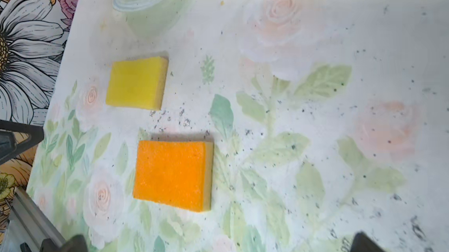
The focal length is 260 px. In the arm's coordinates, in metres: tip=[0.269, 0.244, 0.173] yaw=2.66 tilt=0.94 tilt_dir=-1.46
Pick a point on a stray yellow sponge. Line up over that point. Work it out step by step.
Stray yellow sponge: pixel (137, 78)
Where the gripper would land: (335, 206)
Error right in the image ≈ -0.252 m
Error up in the image ≈ 0.152 m
Image right, in the arm's axes = (cos(yaw), sin(yaw)) = (cos(2.66), sin(2.66)) = (-0.886, 0.463)
Image up, in the arm's axes = (-sin(yaw), cos(yaw)) = (-0.463, -0.886)
Move = error right · image right + error up · image up = -0.252 · (-0.886, 0.463) + 0.152 · (-0.463, -0.886) = (0.153, -0.251) m
Goal = tip + move = (0.269, 0.244) + (0.153, -0.251) = (0.422, -0.007) m
Distance to move = √(0.153² + (-0.251)²) = 0.294 m
Lined up before moving (within 0.02 m)? 0.294 ≥ 0.02, so no
